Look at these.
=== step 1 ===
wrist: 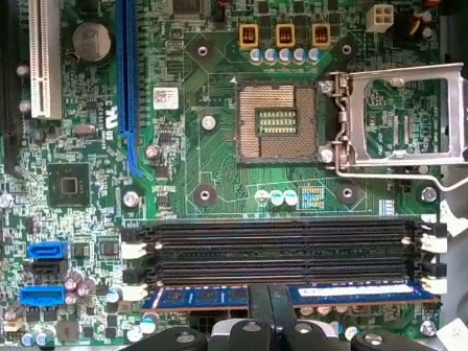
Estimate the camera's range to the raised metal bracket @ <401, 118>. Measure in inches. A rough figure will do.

around 8 in

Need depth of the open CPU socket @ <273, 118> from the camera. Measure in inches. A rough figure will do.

around 8 in

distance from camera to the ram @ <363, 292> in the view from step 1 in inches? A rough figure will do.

around 8 in

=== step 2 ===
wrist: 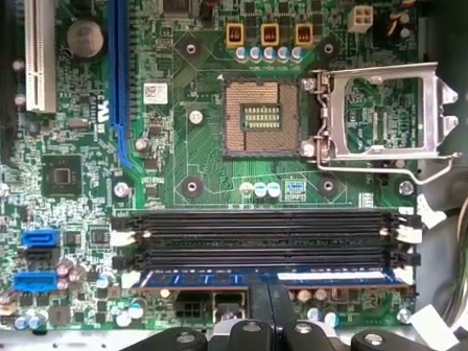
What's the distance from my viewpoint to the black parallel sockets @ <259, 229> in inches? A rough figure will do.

around 9 in

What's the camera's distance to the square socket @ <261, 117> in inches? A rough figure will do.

around 9 in

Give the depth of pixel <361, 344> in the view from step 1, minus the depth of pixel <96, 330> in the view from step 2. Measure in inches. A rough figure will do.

-5 in

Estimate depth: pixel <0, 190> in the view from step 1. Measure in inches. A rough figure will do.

around 9 in

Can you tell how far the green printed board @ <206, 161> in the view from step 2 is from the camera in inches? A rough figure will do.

around 9 in

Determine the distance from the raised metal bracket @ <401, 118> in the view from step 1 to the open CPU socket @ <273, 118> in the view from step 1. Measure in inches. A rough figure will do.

around 3 in

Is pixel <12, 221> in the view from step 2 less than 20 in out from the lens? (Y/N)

Y

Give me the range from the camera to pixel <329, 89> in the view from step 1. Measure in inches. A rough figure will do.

around 8 in

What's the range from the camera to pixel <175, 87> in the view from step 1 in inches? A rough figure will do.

around 8 in

